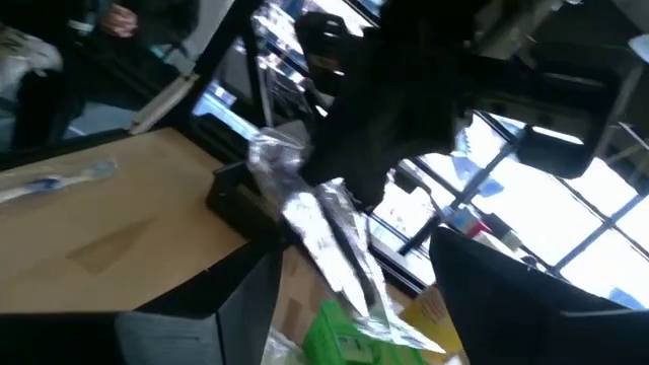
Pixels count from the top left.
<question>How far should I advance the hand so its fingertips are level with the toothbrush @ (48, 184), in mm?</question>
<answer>200 millimeters</answer>
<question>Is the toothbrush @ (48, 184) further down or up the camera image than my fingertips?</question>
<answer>up</answer>
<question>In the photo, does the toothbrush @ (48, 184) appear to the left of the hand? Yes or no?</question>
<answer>yes</answer>
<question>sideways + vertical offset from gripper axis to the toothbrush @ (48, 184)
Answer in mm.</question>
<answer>286 millimeters to the left, then 56 millimeters down</answer>
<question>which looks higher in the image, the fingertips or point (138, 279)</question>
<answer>the fingertips</answer>
